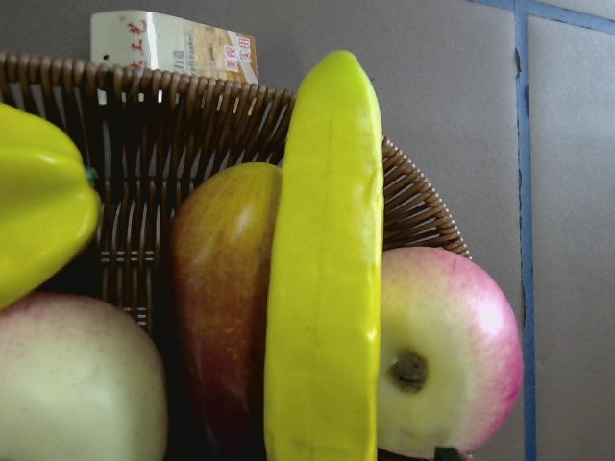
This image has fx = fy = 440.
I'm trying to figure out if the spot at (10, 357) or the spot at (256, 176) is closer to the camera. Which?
The spot at (10, 357)
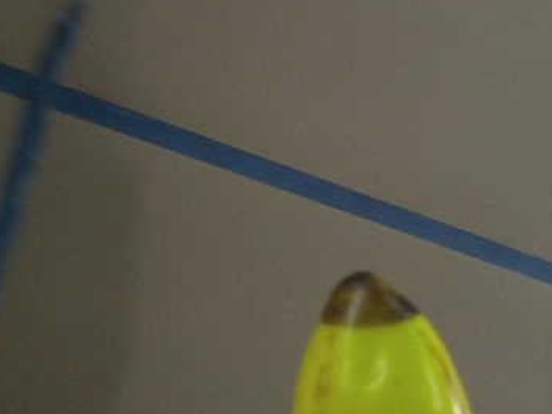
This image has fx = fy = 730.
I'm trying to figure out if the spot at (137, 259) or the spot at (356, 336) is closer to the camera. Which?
The spot at (356, 336)
